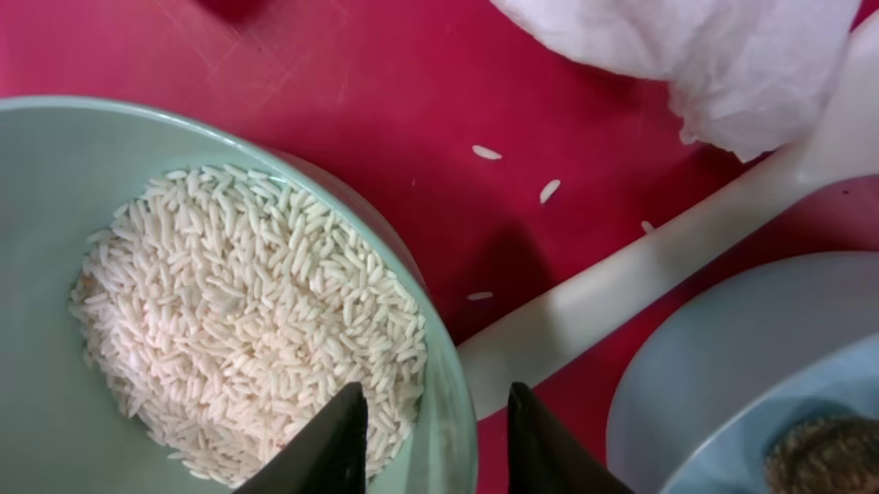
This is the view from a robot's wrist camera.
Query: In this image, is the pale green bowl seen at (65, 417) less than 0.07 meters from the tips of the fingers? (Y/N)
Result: N
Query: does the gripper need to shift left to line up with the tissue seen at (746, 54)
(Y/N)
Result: N
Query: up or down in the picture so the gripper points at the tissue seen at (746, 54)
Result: up
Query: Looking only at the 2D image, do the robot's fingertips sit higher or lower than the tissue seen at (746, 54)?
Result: lower
